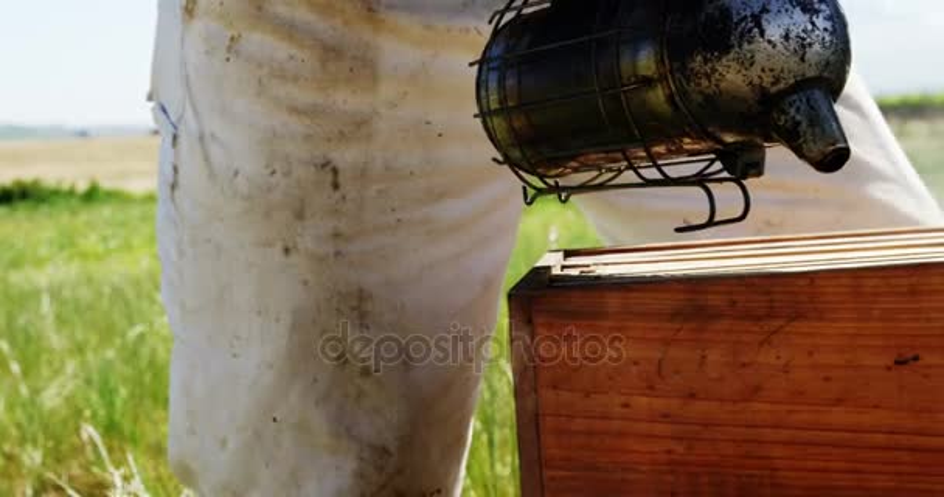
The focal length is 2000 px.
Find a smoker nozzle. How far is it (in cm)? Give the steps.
Pixel: (812, 129)
Opposite edges: (787, 95), (840, 168)
Span in pixels = sqrt((840 - 787)^2 + (168 - 95)^2) = 90 px
True span: about 5.0 cm
Distance from the camera = focal length * true span / span in pixels = 2000 * 5.0 / 90 = 111.1 cm
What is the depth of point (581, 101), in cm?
118.7
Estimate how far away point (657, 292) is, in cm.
116.3
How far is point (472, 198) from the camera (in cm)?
141.8
